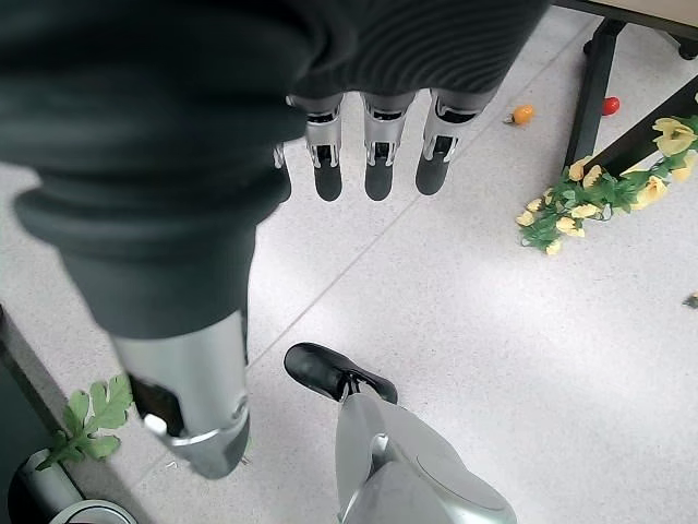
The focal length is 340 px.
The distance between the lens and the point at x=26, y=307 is 631 mm.
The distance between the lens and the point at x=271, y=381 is 574 mm.
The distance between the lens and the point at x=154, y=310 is 65 mm.
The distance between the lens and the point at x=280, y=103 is 59 mm.
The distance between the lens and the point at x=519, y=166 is 595 mm.
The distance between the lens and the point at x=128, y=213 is 54 mm.
